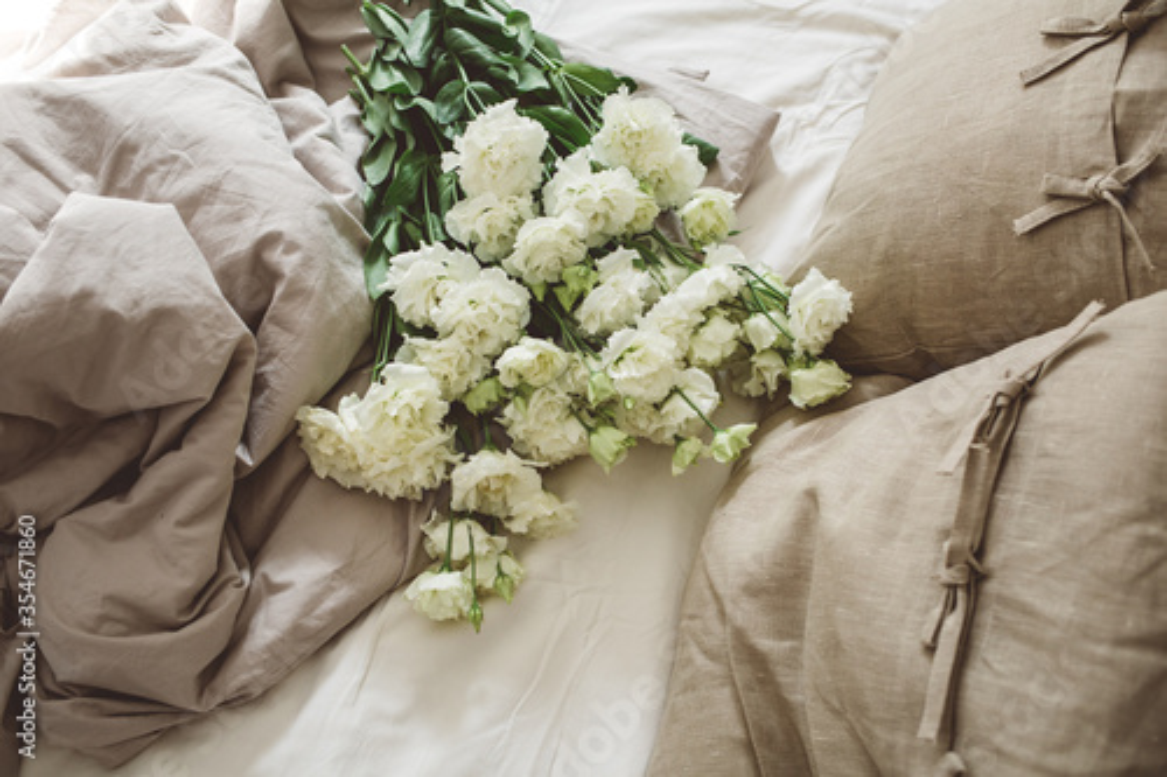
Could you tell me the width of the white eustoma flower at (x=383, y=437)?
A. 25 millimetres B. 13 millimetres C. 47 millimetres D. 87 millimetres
D
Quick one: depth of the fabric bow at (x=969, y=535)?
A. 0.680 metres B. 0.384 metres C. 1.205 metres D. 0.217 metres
A
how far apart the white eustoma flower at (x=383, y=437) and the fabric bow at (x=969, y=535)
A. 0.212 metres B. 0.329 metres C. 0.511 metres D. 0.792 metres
B
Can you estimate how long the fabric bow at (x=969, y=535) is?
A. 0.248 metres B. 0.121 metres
A
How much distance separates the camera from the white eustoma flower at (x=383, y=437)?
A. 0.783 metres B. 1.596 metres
A
